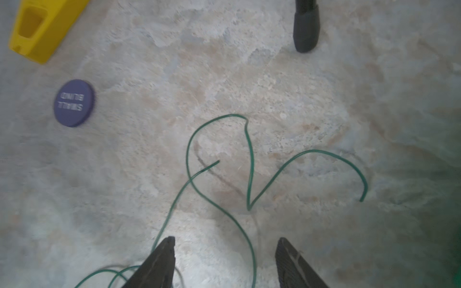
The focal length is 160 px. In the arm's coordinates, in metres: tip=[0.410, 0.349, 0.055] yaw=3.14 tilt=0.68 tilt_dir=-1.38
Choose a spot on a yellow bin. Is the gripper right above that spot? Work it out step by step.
Yellow bin: pixel (45, 18)
Where the gripper would land: (231, 229)
Gap right in the image ≈ -0.205 m
Gap up in the image ≈ 0.203 m
Image right, in the arm's axes = (cos(yaw), sin(yaw)) = (cos(3.14), sin(3.14)) = (-1.000, 0.002)
Image up, in the arm's axes = (-sin(yaw), cos(yaw)) = (-0.002, -1.000)
Move = gap right * image right + gap up * image up = -0.205 * (-1.000, 0.002) + 0.203 * (-0.002, -1.000) = (0.205, -0.203) m
New position = tip + move = (0.410, 0.349) + (0.205, -0.203) = (0.615, 0.146) m
Length of the move = sqrt(0.205^2 + (-0.203)^2) = 0.289 m
Lined up (within 0.02 m)? 0.289 >= 0.02, so no
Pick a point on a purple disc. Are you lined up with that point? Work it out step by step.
Purple disc: pixel (74, 101)
Where the gripper would land: (231, 229)
Gap right in the image ≈ -0.168 m
Gap up in the image ≈ 0.115 m
Image right, in the arm's axes = (cos(yaw), sin(yaw)) = (cos(3.14), sin(3.14)) = (-1.000, 0.002)
Image up, in the arm's axes = (-sin(yaw), cos(yaw)) = (-0.002, -1.000)
Move = gap right * image right + gap up * image up = -0.168 * (-1.000, 0.002) + 0.115 * (-0.002, -1.000) = (0.168, -0.115) m
New position = tip + move = (0.410, 0.349) + (0.168, -0.115) = (0.578, 0.234) m
Length of the move = sqrt(0.168^2 + (-0.115)^2) = 0.204 m
Lined up (within 0.02 m)? 0.204 >= 0.02, so no
